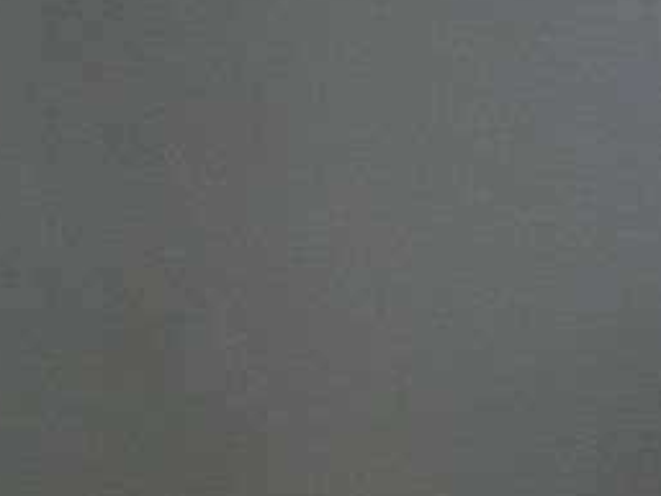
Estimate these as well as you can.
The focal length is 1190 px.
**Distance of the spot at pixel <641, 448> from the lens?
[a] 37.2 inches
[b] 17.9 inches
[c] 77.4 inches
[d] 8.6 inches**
[b]

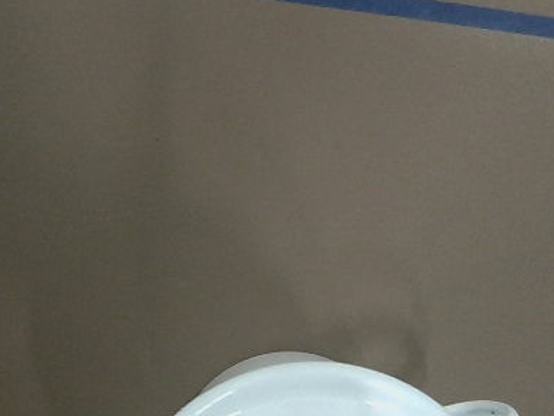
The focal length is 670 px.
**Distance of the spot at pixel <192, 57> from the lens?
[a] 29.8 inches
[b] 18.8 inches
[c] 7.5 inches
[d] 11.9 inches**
[d]

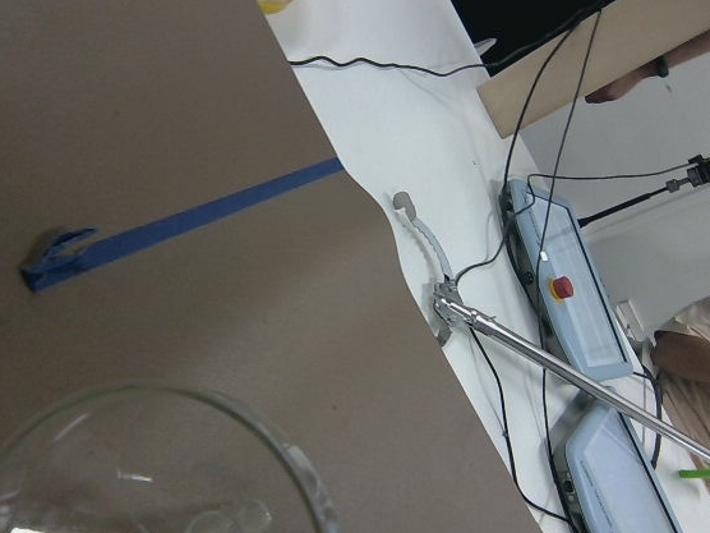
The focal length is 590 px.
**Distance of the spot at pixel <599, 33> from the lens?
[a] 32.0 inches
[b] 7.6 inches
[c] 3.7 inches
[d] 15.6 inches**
[a]

